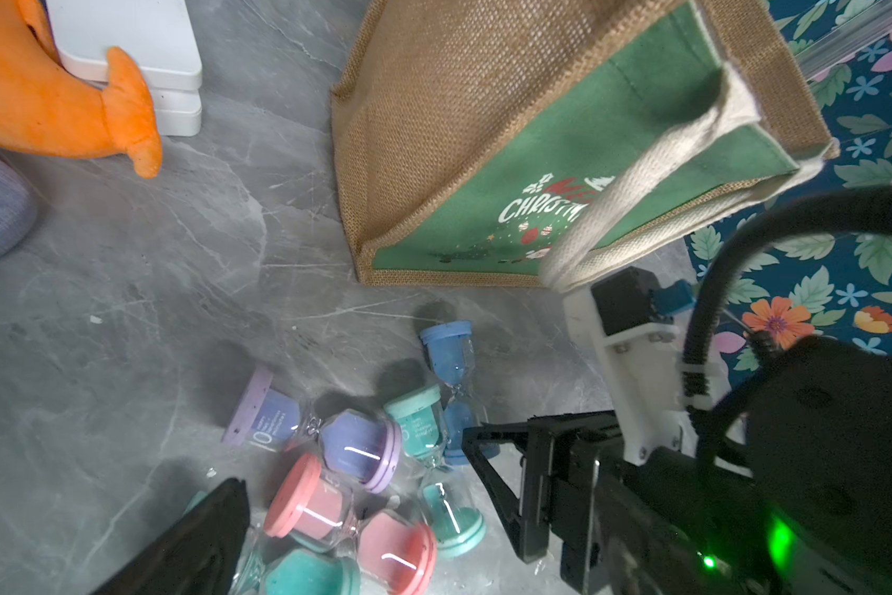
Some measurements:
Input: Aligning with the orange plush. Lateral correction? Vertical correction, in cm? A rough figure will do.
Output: Left 20cm; up 9cm
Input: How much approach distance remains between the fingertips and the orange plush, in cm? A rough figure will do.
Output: About 13cm
